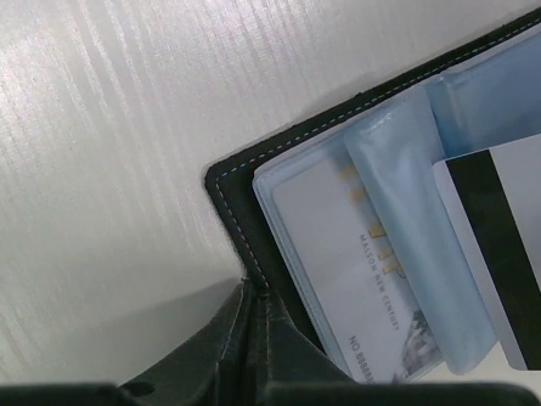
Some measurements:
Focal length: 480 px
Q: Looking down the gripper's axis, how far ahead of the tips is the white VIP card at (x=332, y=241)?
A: 1.1 cm
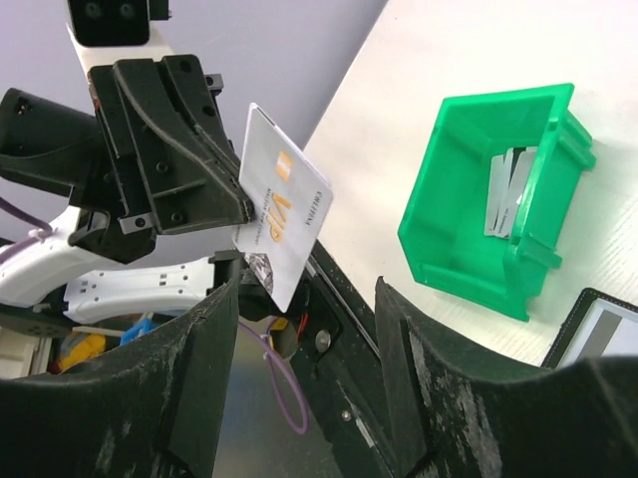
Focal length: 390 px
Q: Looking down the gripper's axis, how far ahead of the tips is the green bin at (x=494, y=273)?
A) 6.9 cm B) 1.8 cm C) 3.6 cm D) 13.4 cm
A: D) 13.4 cm
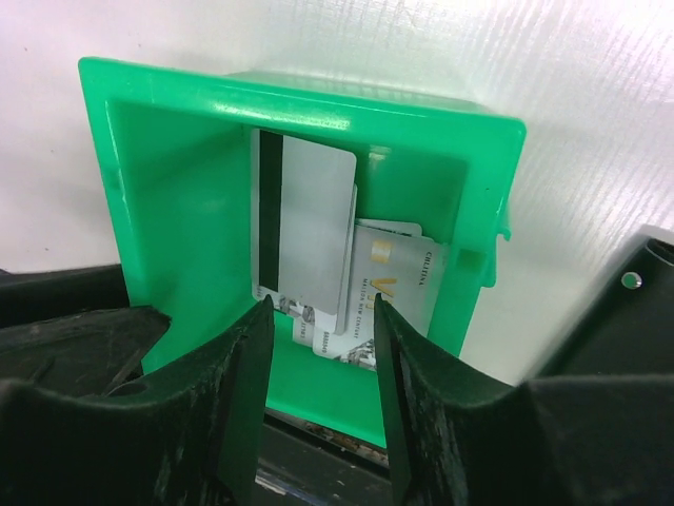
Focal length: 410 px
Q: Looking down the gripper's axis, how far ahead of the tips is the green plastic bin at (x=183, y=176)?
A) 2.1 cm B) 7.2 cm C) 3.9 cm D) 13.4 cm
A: C) 3.9 cm
